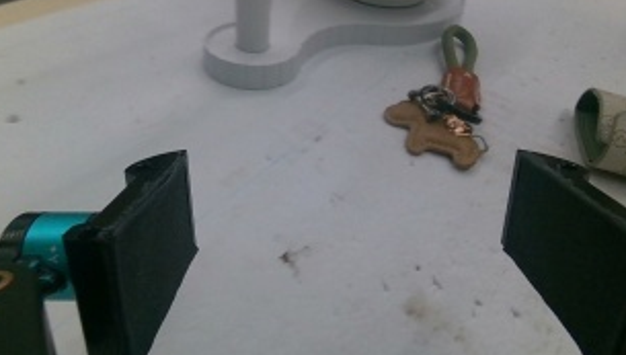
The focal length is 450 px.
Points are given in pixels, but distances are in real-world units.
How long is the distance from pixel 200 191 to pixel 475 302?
11.9 cm

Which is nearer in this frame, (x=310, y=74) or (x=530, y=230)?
(x=530, y=230)

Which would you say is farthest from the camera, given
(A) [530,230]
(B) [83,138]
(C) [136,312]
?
(B) [83,138]

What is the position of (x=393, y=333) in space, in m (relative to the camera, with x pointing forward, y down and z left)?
(0.154, 0.054, -0.027)

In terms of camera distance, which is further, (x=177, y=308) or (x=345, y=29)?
(x=345, y=29)

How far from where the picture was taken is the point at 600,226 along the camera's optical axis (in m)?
0.077

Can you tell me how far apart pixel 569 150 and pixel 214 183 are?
19.3 centimetres

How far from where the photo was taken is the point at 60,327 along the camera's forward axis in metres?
0.134

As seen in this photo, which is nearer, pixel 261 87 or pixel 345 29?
pixel 261 87

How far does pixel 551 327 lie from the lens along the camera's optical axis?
0.162 metres

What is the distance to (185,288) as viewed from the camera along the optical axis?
157 millimetres

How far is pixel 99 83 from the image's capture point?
0.792 ft

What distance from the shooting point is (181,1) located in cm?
32.9

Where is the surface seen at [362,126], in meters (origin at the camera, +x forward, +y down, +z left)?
(0.240, -0.028, -0.026)

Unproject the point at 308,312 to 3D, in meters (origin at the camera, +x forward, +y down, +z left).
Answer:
(0.156, 0.047, 0.002)

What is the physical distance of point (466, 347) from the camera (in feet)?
0.500

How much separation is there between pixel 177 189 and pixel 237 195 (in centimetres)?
10.0

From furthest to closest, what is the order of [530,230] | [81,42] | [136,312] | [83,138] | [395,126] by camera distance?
[81,42] > [395,126] > [83,138] > [530,230] > [136,312]

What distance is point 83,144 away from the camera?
20.5 centimetres

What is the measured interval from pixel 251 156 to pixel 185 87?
68 millimetres

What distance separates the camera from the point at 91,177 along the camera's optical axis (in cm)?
19.1

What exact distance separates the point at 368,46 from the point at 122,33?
0.163 meters

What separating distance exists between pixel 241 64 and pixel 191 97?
0.107ft
